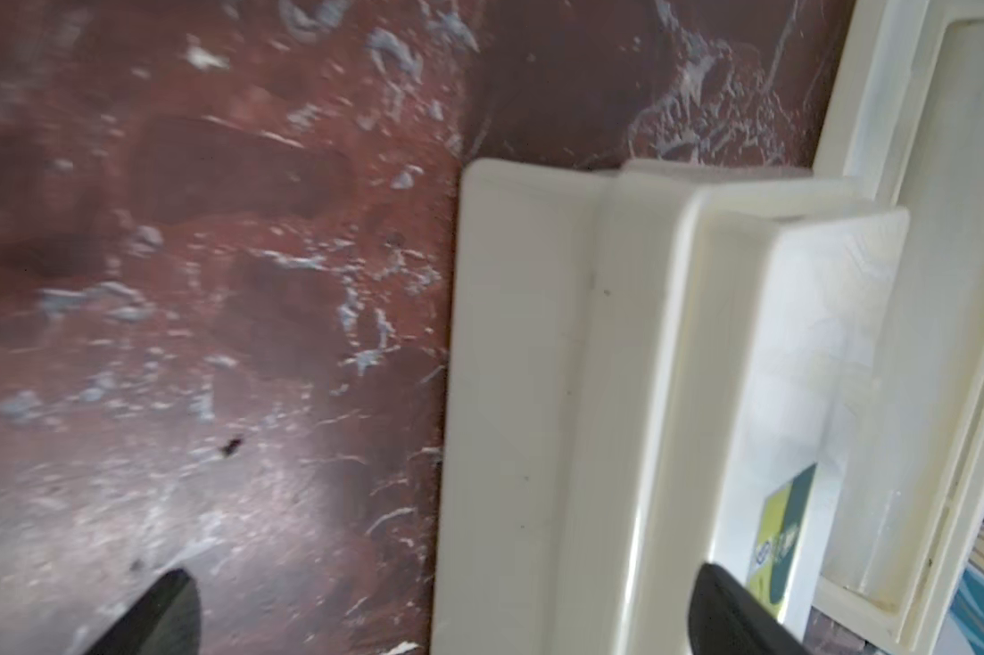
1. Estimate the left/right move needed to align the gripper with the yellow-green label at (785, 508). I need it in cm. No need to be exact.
right by 9
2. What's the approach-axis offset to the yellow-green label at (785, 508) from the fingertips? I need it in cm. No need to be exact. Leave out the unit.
4
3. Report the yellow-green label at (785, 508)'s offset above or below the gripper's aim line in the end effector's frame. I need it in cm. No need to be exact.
down by 3
